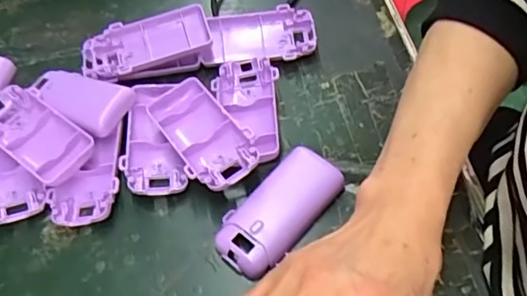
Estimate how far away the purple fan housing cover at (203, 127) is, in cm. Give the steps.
Endpoints: (167, 92), (236, 182)
True span ≈ 8.0 cm
Apparent span = √((236 − 167)² + (182 − 92)²) = 113 px
Focal length ≈ 540 px
Depth = focal length × true span / apparent span = 540 × 8.0 / 113 = 38.2 cm
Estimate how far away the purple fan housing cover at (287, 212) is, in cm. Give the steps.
Endpoints: (325, 159), (228, 264)
True span ≈ 9.5 cm
Apparent span = √((325 − 228)² + (264 − 159)²) = 143 px
Depth = focal length × true span / apparent span = 540 × 9.5 / 143 = 35.9 cm
